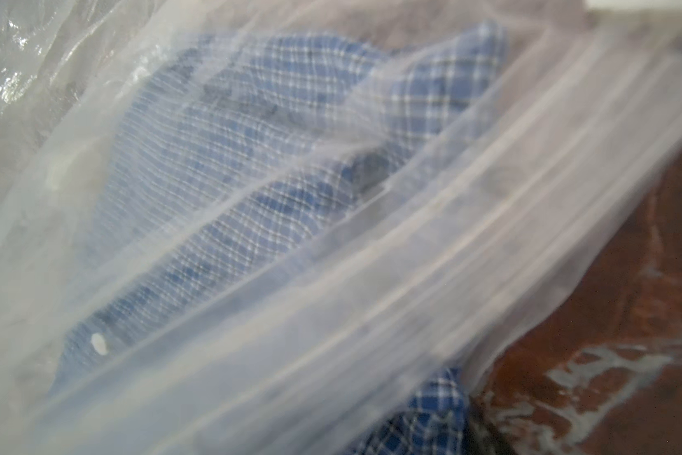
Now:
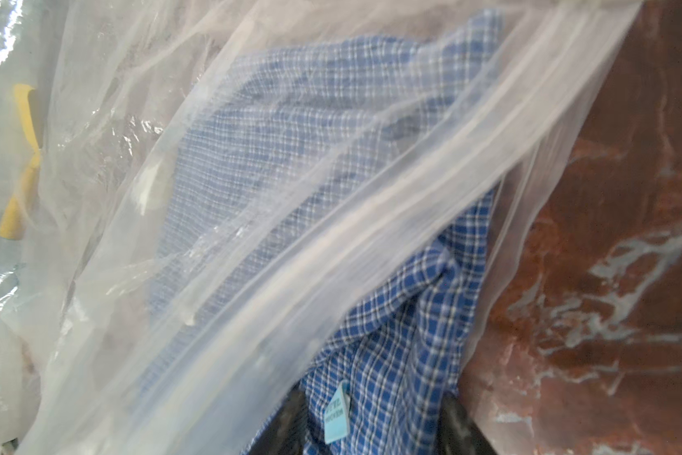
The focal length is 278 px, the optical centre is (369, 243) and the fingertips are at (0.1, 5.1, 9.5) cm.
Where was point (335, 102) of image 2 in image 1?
[276, 112]
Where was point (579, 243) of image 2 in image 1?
[539, 339]
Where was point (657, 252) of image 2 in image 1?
[628, 369]
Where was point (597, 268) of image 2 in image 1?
[556, 372]
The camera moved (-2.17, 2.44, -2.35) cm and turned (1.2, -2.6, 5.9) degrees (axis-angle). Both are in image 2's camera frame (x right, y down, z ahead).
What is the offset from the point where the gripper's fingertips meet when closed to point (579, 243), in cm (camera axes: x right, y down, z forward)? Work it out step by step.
In image 1: (539, 339)
Lens distortion: small
Corrected for the turn = (539, 339) rotated by (-1.2, 2.6, -5.9) degrees = (568, 329)
Parallax in y = 329 - 243 = 86 px
Pixels from centre = 329 - 243 = 86 px
Depth = (focal length * move down - pixels from centre * move ahead) / parallax = (278 * 2.44 - 86 * (-2.35)) / 86 = (678.32 - (-202.1)) / 86 = 880.42 / 86 = 10.2 cm
Right of the camera = (x - centre x) * depth / focal length = (579 - 369) * 10.2 / 278 = 7.7 cm
Down from the camera = (y - centre y) * depth / focal length = (243 - 243) * 10.2 / 278 = 0.0 cm
Offset = (right, down, depth) - fingertips = (7.7, 0.0, 10.2) - (0.1, 5.1, 9.5) = (7.6, -5.1, 0.7) cm
If I closed now, would that point be between the fingertips? no
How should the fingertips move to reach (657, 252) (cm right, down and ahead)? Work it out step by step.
In image 1: (628, 369)
Lens distortion: small
Corrected for the turn = (628, 369) rotated by (-1.2, 2.6, -5.9) degrees = (668, 353)
Parallax in y = 353 - 252 = 101 px
Pixels from centre = 353 - 243 = 110 px
Depth = (focal length * move down - pixels from centre * move ahead) / parallax = (278 * 2.44 - 110 * (-2.35)) / 101 = (678.32 - (-258.5)) / 101 = 936.82 / 101 = 9.3 cm
Right of the camera = (x - centre x) * depth / focal length = (657 - 369) * 9.3 / 278 = 9.6 cm
Down from the camera = (y - centre y) * depth / focal length = (252 - 243) * 9.3 / 278 = 0.3 cm
Offset = (right, down, depth) - fingertips = (9.6, 0.3, 9.3) - (0.1, 5.1, 9.5) = (9.5, -4.8, -0.2) cm
If I closed now, would that point be between the fingertips? no
